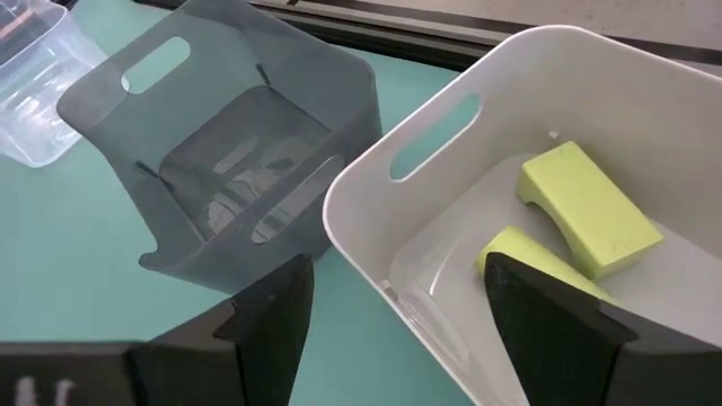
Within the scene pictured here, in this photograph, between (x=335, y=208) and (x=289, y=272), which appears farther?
(x=335, y=208)

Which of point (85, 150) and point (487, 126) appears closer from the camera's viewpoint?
point (487, 126)

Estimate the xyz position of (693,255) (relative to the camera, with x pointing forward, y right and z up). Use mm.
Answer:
(167, 153, -23)

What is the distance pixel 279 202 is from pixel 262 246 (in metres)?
0.03

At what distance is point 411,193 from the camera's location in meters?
0.18

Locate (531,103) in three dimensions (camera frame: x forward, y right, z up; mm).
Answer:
(182, 85, 51)

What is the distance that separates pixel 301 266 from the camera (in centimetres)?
9.2

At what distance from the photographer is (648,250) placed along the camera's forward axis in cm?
15.2

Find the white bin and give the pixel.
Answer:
(372, 185)

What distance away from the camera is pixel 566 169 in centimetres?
17.2

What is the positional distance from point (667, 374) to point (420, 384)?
0.14m

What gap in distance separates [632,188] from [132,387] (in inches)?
8.31

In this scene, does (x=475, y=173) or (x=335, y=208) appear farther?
(x=475, y=173)

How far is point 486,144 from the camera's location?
0.20 metres

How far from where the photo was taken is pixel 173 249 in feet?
0.64

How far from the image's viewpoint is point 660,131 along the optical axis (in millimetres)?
146

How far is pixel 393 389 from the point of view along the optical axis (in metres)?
0.17

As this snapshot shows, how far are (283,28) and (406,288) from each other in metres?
0.17
